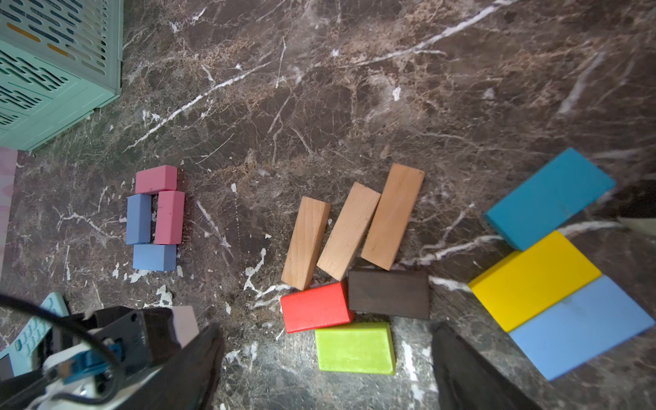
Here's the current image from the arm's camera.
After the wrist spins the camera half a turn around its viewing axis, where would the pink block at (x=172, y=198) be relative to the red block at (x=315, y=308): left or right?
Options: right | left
right
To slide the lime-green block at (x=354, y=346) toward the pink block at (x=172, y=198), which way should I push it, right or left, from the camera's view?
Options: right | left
left
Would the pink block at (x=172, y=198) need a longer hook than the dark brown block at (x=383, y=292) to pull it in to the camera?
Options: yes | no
yes
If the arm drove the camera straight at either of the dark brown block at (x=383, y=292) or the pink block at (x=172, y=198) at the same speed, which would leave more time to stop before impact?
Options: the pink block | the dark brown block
the pink block
